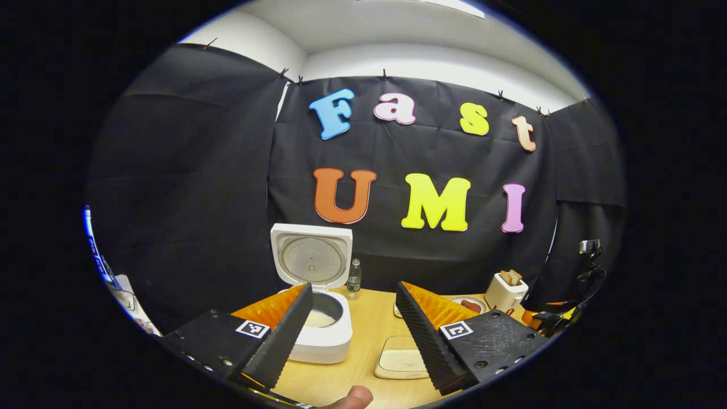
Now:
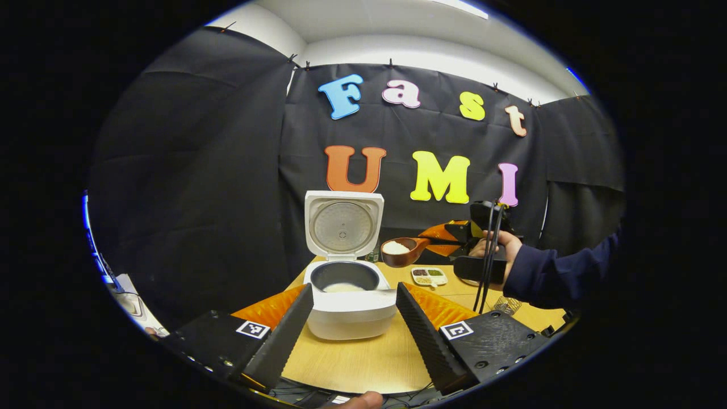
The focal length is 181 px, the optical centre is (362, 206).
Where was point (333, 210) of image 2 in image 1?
[300, 244]
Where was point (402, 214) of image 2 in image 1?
[393, 242]
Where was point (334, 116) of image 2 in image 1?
[324, 135]
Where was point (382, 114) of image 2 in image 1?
[374, 132]
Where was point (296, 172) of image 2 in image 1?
[285, 195]
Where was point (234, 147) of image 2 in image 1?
[222, 170]
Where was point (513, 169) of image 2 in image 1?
[519, 190]
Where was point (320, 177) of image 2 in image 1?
[308, 201]
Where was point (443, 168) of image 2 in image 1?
[439, 192]
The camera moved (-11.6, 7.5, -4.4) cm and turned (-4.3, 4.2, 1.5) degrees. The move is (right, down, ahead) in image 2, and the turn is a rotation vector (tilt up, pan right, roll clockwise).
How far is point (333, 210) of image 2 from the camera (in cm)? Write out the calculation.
In image 1: (300, 244)
Lens distortion: too large to triangulate
Depth ≈ 48.7 cm
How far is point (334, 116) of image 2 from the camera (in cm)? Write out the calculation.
In image 1: (324, 135)
Lens distortion: too large to triangulate
Depth ≈ 82.4 cm
